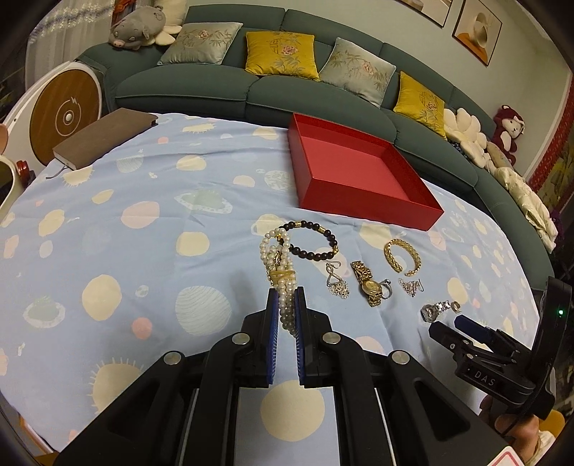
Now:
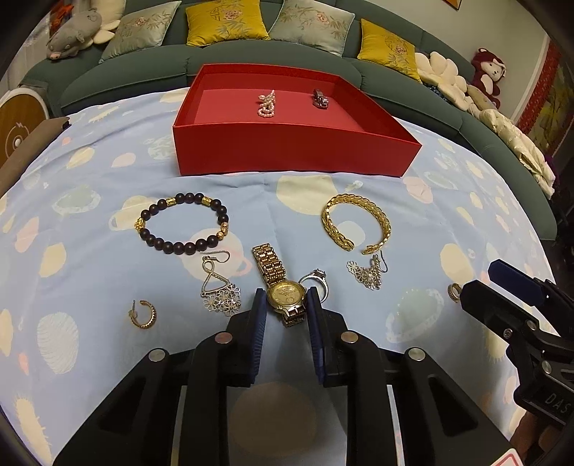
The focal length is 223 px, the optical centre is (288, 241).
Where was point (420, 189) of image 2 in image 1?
[438, 240]
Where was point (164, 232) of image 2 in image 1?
[297, 244]
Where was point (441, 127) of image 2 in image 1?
[458, 184]
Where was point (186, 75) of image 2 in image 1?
[246, 102]
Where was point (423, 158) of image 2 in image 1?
[442, 218]
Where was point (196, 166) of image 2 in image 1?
[312, 204]
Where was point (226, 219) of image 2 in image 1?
[336, 243]
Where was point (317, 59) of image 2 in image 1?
[361, 111]
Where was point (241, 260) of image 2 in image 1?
[346, 268]
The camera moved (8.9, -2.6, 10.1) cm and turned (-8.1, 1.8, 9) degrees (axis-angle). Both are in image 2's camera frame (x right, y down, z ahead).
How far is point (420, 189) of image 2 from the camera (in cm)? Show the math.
Match in image 1: (438, 240)
Lens distortion: too large to triangulate
Estimated depth ≈ 23.1 cm
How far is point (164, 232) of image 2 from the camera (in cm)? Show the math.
Match in image 1: (297, 244)
Lens distortion: too large to triangulate
Estimated depth ≈ 14.2 cm
